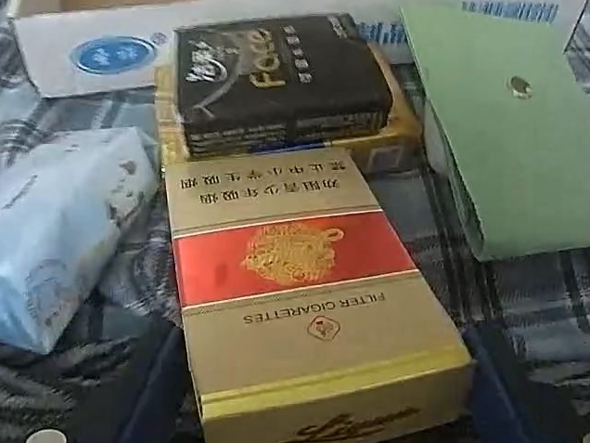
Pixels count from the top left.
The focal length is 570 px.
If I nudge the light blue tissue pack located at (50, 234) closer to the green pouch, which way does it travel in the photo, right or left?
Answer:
right
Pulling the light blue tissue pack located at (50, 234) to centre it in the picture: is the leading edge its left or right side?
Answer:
right
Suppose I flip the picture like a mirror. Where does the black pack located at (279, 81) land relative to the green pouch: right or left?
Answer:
right
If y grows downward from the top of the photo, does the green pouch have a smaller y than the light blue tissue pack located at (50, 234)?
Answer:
yes
